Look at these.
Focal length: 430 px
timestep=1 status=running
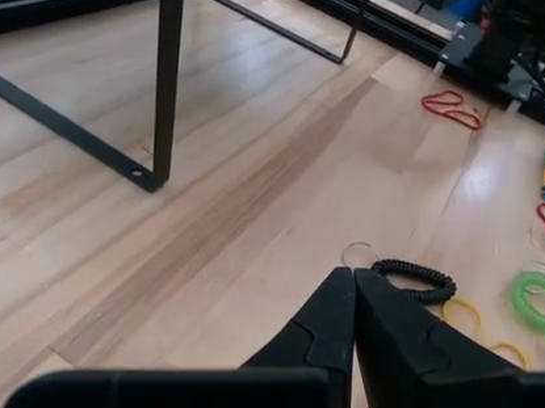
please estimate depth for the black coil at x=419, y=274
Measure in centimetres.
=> 28
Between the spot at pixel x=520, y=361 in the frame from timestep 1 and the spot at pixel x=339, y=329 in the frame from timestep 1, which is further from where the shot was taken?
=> spot at pixel x=520, y=361 in the frame from timestep 1
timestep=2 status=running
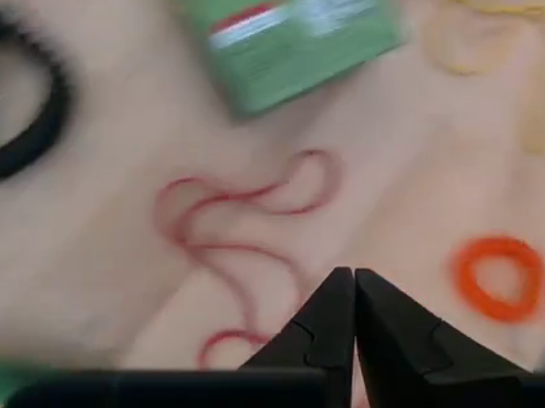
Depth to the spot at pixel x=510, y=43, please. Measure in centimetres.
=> 21
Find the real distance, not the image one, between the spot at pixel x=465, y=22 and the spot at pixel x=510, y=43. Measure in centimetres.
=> 3
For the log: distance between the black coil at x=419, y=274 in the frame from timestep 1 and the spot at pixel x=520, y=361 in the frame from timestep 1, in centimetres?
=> 8
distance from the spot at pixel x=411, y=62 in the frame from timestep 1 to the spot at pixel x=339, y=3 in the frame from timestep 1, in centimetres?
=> 14
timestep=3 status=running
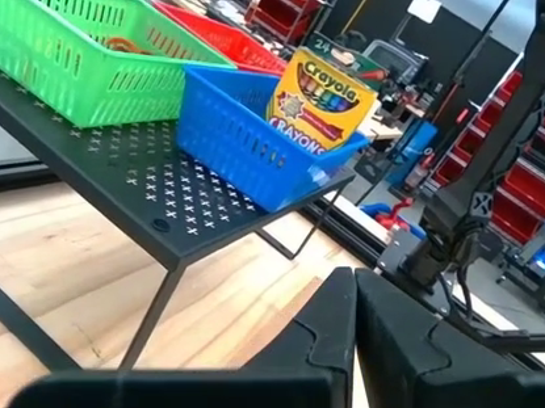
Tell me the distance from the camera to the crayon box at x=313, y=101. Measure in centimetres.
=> 35
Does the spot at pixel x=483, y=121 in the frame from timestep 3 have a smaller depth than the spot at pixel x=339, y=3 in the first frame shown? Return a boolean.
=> False
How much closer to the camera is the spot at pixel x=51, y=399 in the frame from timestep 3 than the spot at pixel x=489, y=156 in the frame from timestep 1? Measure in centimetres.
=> 39
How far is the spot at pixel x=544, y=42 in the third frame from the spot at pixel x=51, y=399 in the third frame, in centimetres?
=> 57
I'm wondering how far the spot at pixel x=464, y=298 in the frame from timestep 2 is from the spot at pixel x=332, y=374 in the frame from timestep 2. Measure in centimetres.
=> 18
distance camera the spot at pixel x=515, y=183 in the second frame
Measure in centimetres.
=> 21
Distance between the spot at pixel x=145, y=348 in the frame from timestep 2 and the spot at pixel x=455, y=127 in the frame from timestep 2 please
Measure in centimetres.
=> 17
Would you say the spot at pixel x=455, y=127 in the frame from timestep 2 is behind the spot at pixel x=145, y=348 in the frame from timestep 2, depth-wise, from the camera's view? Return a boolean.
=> True
